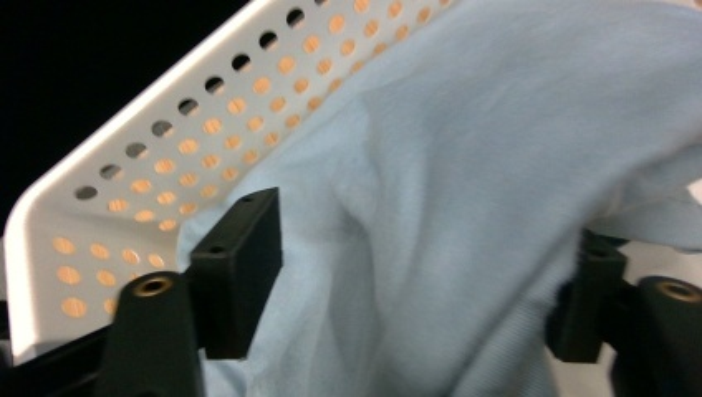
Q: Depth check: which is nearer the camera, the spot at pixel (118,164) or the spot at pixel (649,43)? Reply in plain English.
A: Should be the spot at pixel (649,43).
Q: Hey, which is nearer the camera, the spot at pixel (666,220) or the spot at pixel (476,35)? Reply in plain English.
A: the spot at pixel (666,220)
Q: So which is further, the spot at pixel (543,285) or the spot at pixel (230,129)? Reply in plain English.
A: the spot at pixel (230,129)
